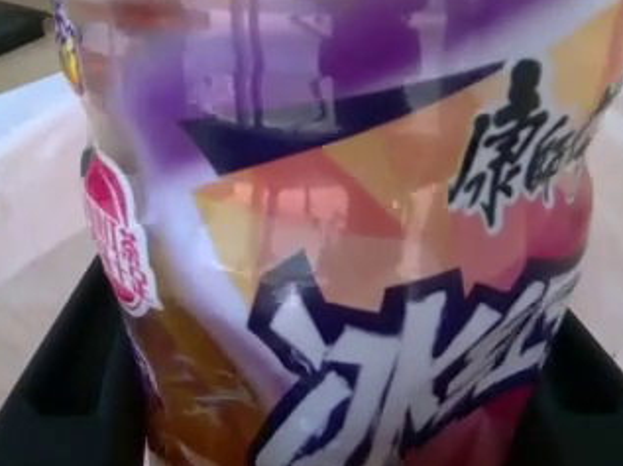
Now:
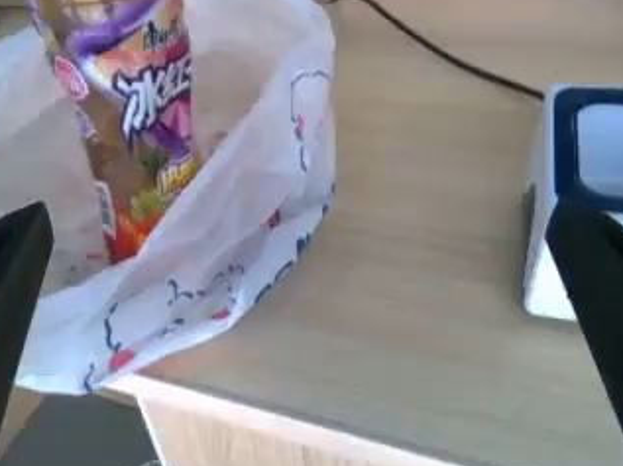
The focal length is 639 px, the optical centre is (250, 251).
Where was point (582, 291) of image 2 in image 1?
on the gripper
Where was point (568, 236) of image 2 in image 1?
on the gripper
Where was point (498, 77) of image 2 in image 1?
out of view
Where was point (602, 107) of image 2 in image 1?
out of view
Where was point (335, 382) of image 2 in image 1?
out of view
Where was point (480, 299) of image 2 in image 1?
out of view
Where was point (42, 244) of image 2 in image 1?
on the gripper
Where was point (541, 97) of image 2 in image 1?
out of view
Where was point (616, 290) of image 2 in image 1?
on the gripper
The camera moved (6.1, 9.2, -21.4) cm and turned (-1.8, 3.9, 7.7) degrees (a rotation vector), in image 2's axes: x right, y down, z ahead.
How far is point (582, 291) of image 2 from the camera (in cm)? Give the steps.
In image 1: it moves with the camera, so can't triangulate
Depth ≈ 11.2 cm
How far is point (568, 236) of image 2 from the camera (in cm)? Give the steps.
In image 1: it moves with the camera, so can't triangulate
Depth ≈ 11.7 cm
